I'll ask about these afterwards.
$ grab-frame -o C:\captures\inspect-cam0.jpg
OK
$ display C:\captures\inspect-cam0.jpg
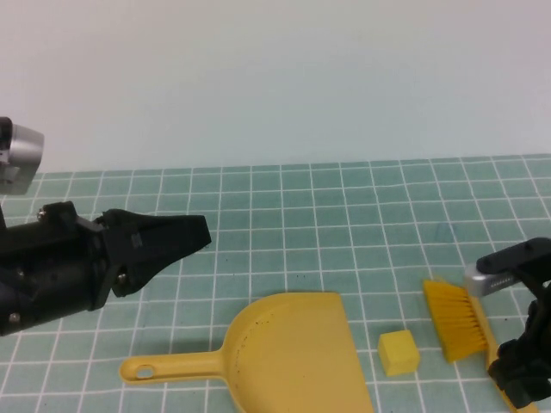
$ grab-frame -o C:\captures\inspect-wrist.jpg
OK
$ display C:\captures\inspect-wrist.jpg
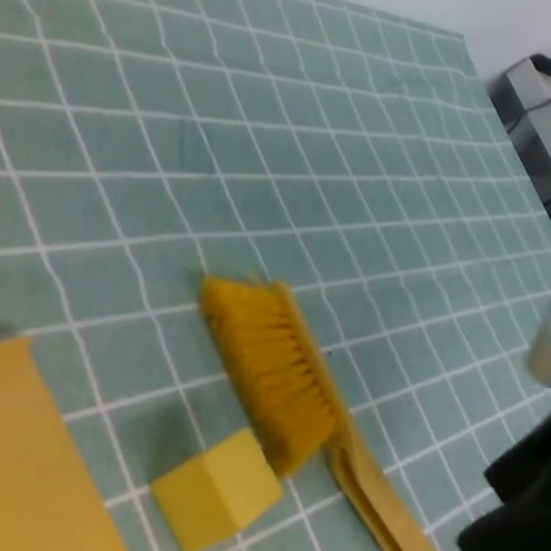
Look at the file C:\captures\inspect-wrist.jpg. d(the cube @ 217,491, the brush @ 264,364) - 10.1 centimeters
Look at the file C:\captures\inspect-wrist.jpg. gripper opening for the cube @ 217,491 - 4.7 centimeters
